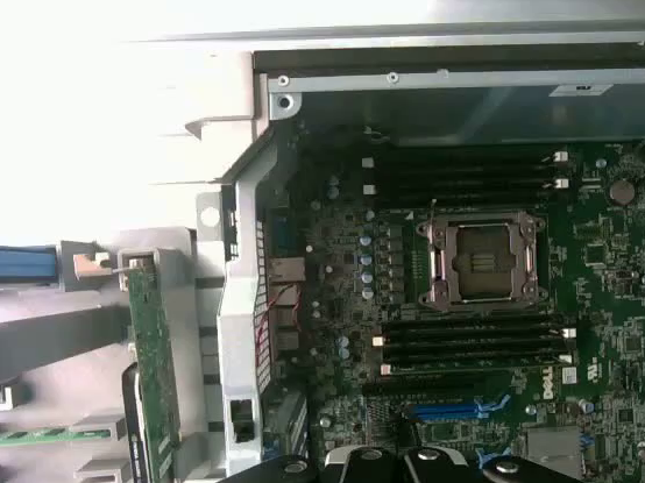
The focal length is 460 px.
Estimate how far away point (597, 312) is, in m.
0.367
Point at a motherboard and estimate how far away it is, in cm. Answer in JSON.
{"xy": [470, 314], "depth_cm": 36.0}
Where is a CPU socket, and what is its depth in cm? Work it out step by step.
Pixel: (483, 253)
Endpoints: (430, 263), (534, 259)
Apparent span = √((534 − 430)² + (263 − 259)²) = 104 px
Real span ≈ 8.2 cm
Distance from the camera = focal length × real span ÷ apparent span = 460 × 8.2 ÷ 104 = 36.3 cm
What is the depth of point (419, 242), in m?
0.359
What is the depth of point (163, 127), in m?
0.371
